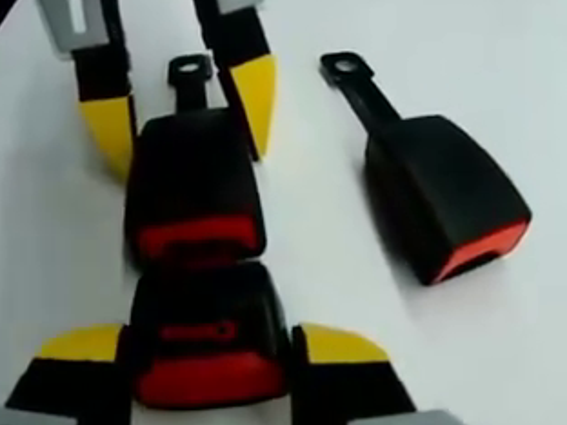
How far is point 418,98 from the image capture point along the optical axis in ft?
0.699

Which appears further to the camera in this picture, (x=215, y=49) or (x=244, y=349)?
(x=215, y=49)

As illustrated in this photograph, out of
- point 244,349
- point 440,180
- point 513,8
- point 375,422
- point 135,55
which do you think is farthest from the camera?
point 513,8

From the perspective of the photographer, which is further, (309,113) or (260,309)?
(309,113)

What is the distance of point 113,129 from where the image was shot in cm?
15.0

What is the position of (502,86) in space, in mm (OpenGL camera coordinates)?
(157, 78, -226)

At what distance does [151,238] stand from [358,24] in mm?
232

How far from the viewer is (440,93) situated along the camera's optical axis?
21.7cm

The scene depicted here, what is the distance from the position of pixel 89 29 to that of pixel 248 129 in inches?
3.26

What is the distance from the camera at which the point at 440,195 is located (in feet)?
0.444

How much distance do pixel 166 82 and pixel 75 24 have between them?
96 mm

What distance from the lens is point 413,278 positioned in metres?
0.148

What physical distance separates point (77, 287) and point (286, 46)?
0.198m

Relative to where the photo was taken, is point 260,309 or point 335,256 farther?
point 335,256

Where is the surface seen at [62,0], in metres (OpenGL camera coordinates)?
(-0.085, 0.084, -0.117)

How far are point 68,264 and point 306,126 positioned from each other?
0.134 metres

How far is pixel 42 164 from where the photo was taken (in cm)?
17.6

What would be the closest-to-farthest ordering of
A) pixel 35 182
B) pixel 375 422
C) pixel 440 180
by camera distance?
pixel 375 422
pixel 440 180
pixel 35 182

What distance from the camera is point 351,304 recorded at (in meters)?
0.142

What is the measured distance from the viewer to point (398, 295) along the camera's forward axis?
0.145 meters

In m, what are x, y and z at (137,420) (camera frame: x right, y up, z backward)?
(-0.045, -0.074, -0.112)

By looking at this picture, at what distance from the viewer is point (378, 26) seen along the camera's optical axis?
0.264m

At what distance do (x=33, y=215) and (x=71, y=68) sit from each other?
133mm
